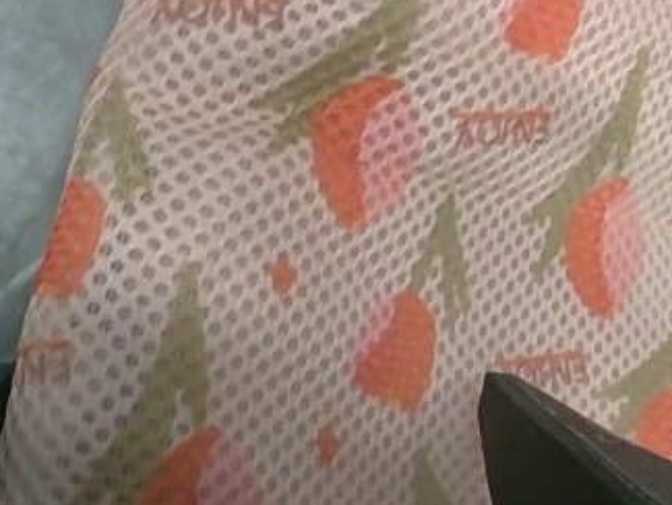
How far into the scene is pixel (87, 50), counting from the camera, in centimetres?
approximately 16.2 centimetres

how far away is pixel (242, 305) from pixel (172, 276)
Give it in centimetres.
approximately 1.3 centimetres

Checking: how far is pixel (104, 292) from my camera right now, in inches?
approximately 4.8 inches

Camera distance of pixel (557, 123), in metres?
approximately 0.164 metres

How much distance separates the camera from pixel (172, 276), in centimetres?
approximately 12.4 centimetres

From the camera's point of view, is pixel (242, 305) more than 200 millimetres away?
no

